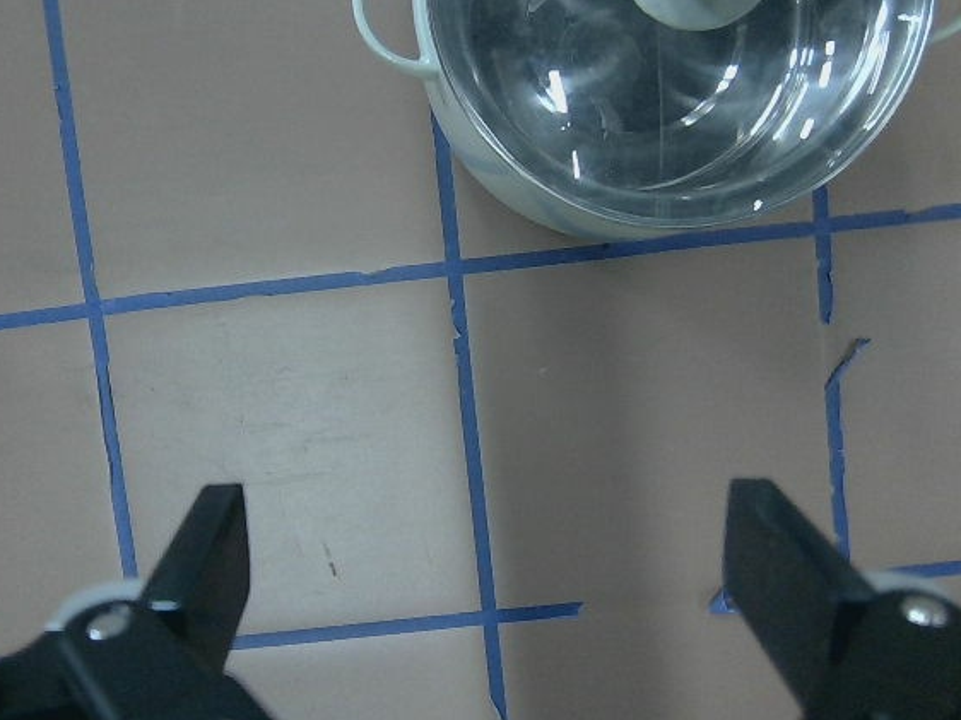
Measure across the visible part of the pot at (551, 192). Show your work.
Real size ~ 24.2 cm
Edges: (397, 70), (917, 70)
Size in the image = 917 - 397 = 520 px
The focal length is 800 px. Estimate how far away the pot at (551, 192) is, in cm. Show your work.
Depth = focal length * real size / size in the image = 800 * 24.2 / 520 = 37.2 cm
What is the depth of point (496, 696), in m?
0.540
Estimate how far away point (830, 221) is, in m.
0.514
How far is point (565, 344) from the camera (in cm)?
52.2
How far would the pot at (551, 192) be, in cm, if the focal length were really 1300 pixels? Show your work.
Depth = focal length * real size / size in the image = 1300 * 24.2 / 520 = 60.5 cm
